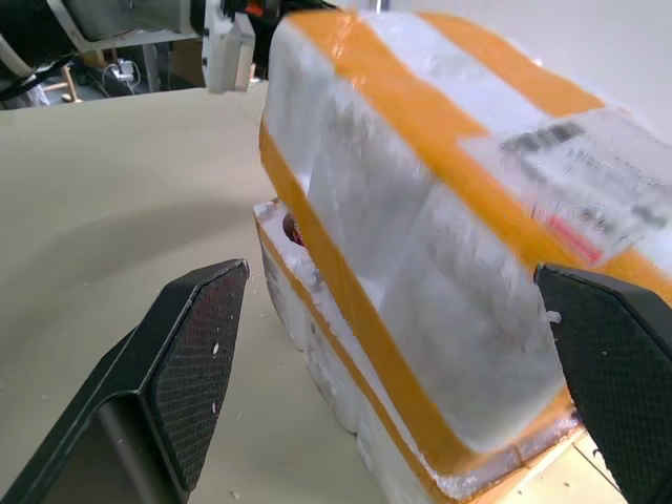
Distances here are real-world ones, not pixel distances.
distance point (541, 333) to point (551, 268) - 23 mm.
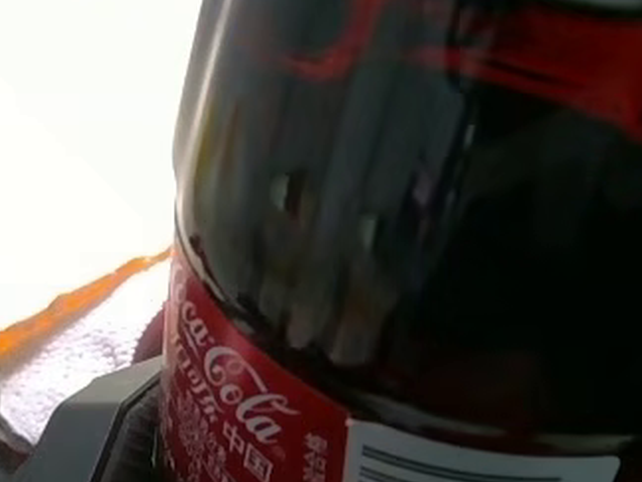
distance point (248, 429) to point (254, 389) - 4 mm.
